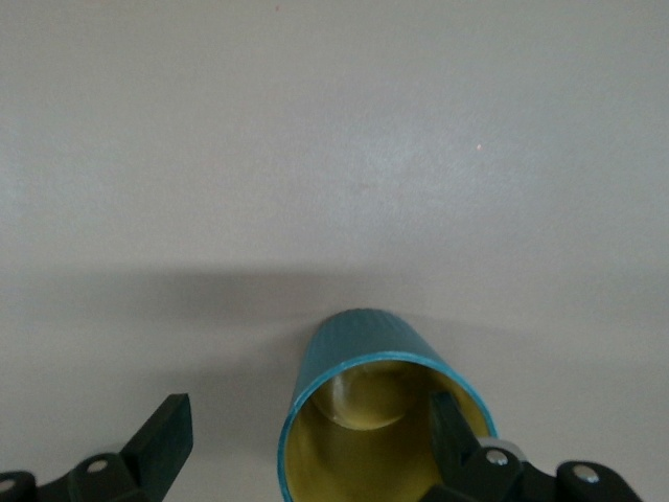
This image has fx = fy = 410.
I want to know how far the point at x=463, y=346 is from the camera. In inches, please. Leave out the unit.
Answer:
9.5
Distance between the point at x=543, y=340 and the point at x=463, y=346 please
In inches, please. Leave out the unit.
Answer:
1.9
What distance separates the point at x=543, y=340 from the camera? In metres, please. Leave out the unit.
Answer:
0.242
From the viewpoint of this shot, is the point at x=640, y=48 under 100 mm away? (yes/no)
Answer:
No.
